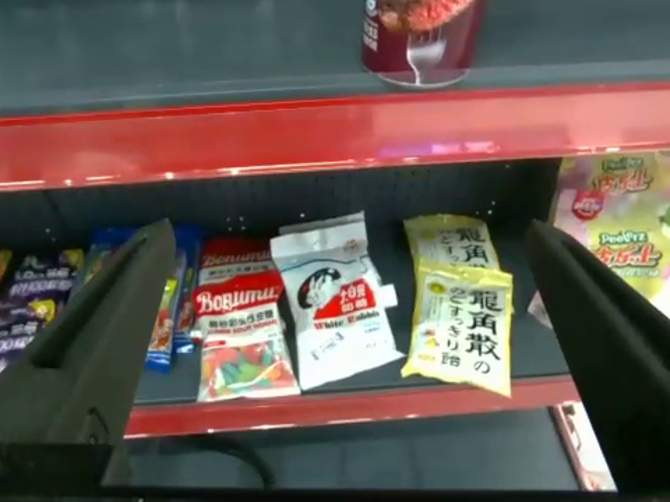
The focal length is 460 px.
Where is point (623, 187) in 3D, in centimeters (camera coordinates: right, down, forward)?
(40.1, -8.9, 65.9)

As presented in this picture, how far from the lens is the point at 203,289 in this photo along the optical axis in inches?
24.29

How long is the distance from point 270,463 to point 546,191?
0.699 meters

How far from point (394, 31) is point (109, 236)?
1.923 ft

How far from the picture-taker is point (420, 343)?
0.592m

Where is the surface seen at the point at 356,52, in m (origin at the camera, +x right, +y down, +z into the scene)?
(0.012, -0.120, 0.276)

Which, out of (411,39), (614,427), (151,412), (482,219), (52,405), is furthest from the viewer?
(482,219)

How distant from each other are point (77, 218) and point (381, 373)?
509mm

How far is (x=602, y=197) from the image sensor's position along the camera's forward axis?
550mm

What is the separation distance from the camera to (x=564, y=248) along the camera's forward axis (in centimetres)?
11.2

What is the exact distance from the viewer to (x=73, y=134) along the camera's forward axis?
0.235 metres

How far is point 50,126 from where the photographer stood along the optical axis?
0.762ft

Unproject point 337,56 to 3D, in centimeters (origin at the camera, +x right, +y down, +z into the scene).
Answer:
(0.1, -11.6, 27.2)

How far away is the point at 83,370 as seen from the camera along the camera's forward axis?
0.074m

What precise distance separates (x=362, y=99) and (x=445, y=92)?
46 mm

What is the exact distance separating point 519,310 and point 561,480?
45.9cm

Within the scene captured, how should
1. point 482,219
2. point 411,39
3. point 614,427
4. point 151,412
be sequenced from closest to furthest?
point 614,427
point 411,39
point 151,412
point 482,219

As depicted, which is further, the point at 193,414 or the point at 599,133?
the point at 193,414

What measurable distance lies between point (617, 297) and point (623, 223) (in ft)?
1.740

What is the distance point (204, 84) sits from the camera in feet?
0.812

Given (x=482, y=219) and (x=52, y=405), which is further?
(x=482, y=219)

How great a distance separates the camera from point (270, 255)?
0.683 meters

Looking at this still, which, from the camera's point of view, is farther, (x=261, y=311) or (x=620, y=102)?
(x=261, y=311)
